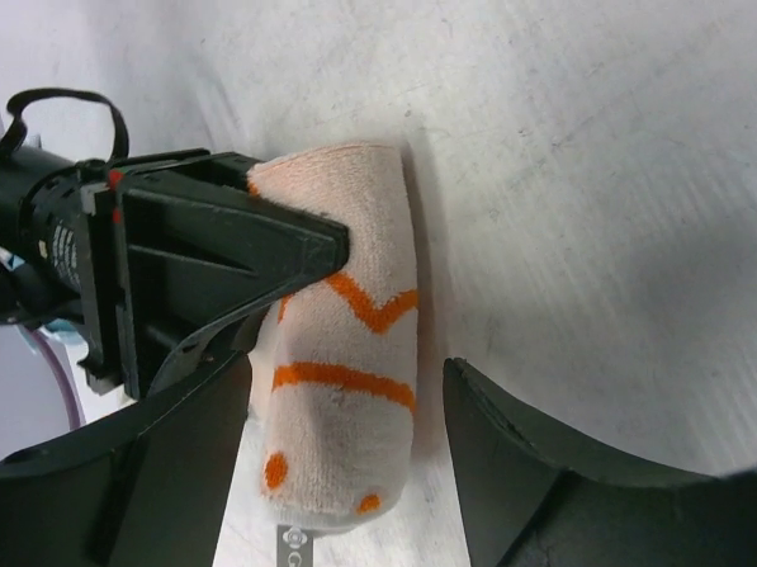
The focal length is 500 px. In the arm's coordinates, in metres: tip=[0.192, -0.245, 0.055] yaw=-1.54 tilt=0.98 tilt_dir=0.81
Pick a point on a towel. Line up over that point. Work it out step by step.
Towel: pixel (334, 358)
Where the gripper would land: (377, 357)
Error right in the image: about -0.010 m
Error up in the image: about -0.001 m
Image right, in the arm's axes = (cos(yaw), sin(yaw)) = (cos(-1.54), sin(-1.54)) = (0.031, -1.000)
Image up, in the arm's axes = (-sin(yaw), cos(yaw)) = (1.000, 0.031)
Move = error right * image right + error up * image up = -0.010 * (0.031, -1.000) + (-0.001) * (1.000, 0.031) = (-0.001, 0.010) m
Target = tip + move = (0.192, -0.245) + (-0.001, 0.010) = (0.191, -0.235) m
Distance to move = sqrt((-0.001)^2 + 0.010^2) = 0.010 m
Lined up already (within 0.02 m)? 0.010 < 0.02, so yes
